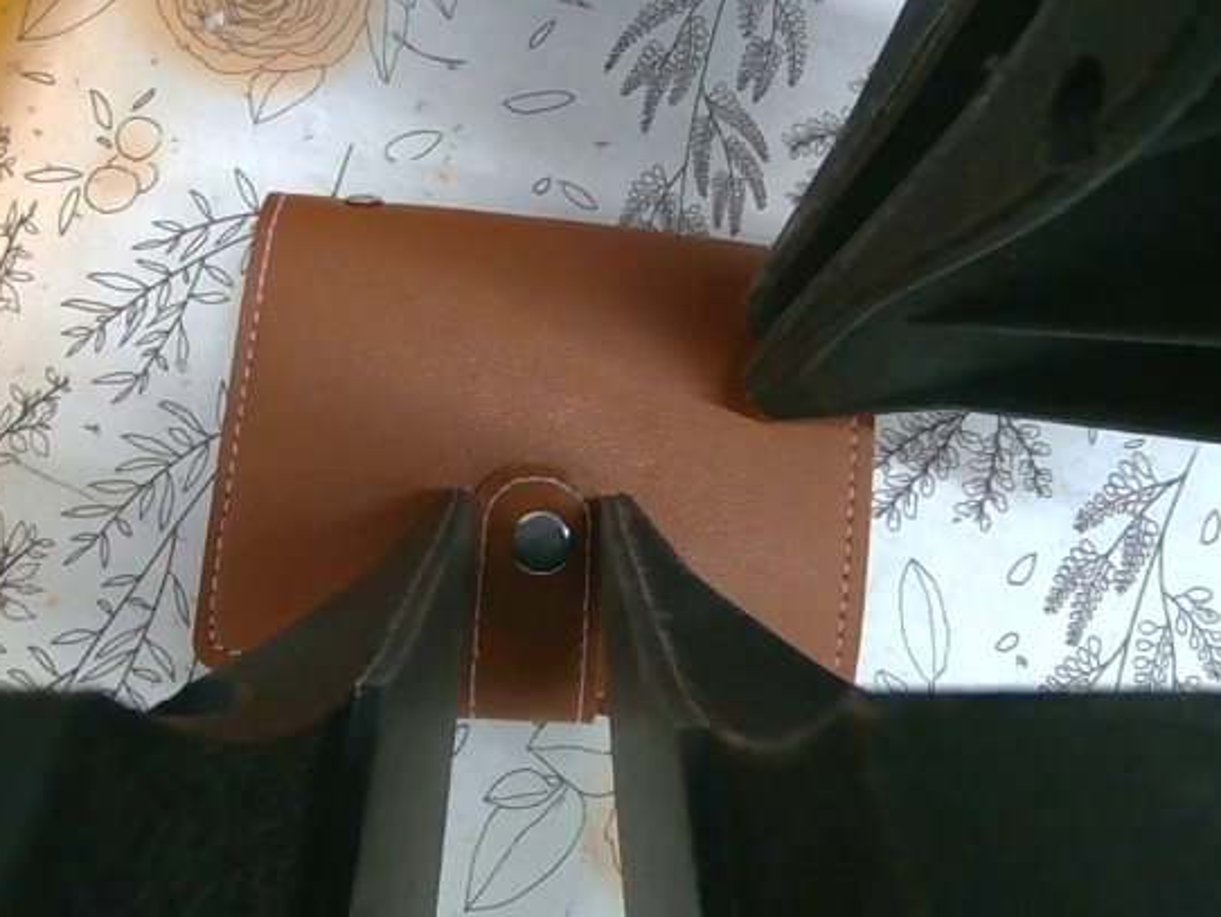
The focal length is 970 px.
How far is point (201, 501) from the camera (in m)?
0.17
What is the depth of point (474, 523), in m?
0.14
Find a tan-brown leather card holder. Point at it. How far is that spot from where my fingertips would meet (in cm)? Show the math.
Where the fingertips would meet: pixel (537, 509), depth ≈ 14.9 cm
Tan-brown leather card holder: pixel (496, 354), depth ≈ 15.6 cm
Ahead = object depth - fingertip depth = 15.6 - 14.9 = 0.7 cm
Right of the fingertips ≈ -0.7 cm
Down from the fingertips ≈ -2.4 cm
Total distance = √(ahead² + right² + down²) = √(0.7² + (-0.7)² + (-2.4)²) = 2.6 cm
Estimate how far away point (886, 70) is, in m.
0.12
